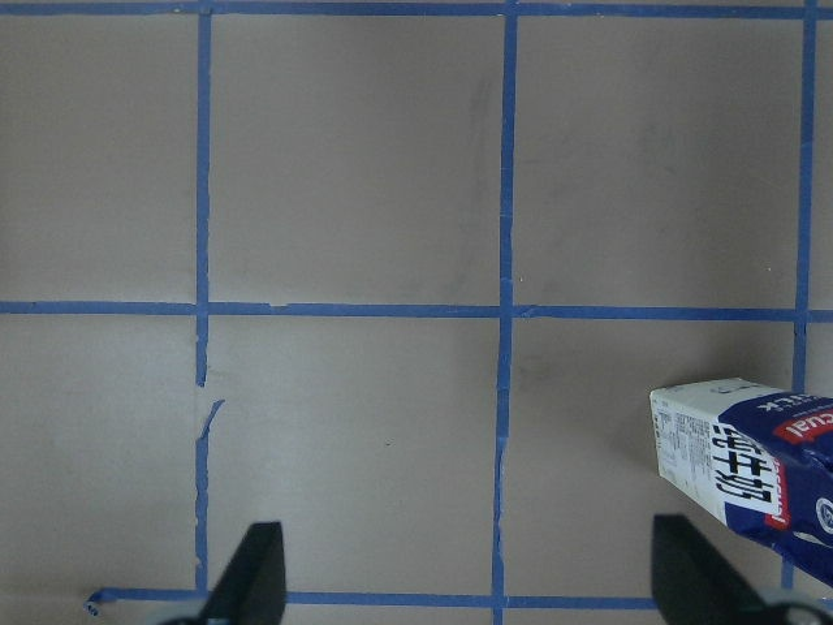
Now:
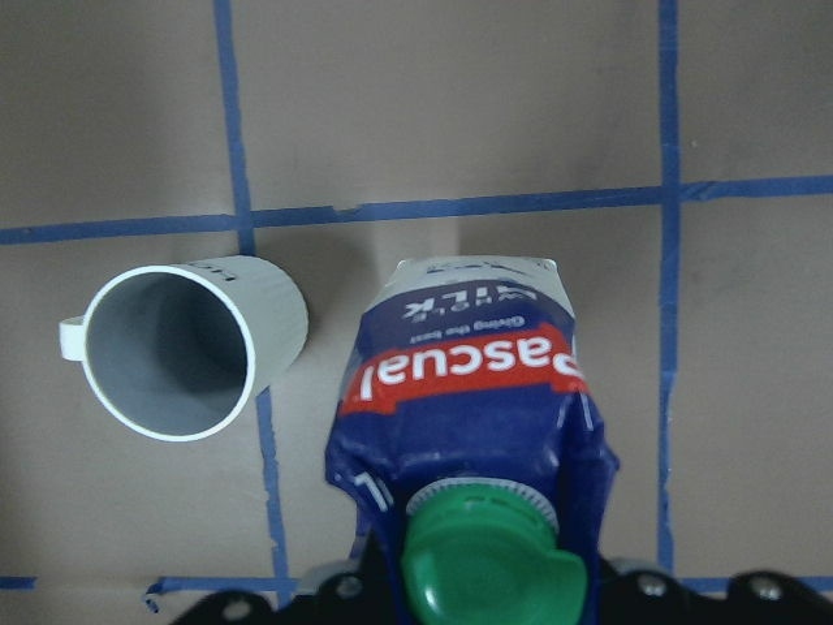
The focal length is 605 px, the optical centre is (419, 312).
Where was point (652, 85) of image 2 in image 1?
[495, 239]
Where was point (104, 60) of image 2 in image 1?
[109, 185]
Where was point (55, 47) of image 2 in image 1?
[72, 172]
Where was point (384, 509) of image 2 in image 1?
moved
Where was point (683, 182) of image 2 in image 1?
[515, 304]
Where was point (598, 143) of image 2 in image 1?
[457, 274]
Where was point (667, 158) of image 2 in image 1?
[503, 287]
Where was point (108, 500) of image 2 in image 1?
[64, 521]
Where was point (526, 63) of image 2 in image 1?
[411, 216]
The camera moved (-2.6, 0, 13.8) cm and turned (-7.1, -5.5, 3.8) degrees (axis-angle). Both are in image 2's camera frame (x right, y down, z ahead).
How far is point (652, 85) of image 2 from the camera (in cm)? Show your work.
In image 1: (495, 239)
Lens distortion: small
Corrected for the turn = (495, 239) rotated by (7.1, 5.5, -3.8) degrees = (550, 152)
Disparity in x = 550 - 652 = -102 px
Pixels from centre = 550 - 419 = 131 px
Depth = (focal length * move right - pixels from centre * move ahead) / disparity = (605 * (-2.6) - 131 * 13.8) / (-102) = (-1573 - 1807.8) / (-102) = -3380.8 / (-102) = 33.1 cm
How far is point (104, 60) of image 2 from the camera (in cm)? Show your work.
In image 1: (109, 185)
Lens distortion: small
Corrected for the turn = (109, 185) rotated by (7.1, 5.5, -3.8) degrees = (161, 131)
Disparity in y = 131 - 60 = 71 px
Pixels from centre = 131 - 312 = -181 px
Depth = (focal length * move down - pixels from centre * move ahead) / disparity = (605 * 0 - (-181) * 13.8) / 71 = (0 - (-2497.8)) / 71 = 2497.8 / 71 = 35.2 cm
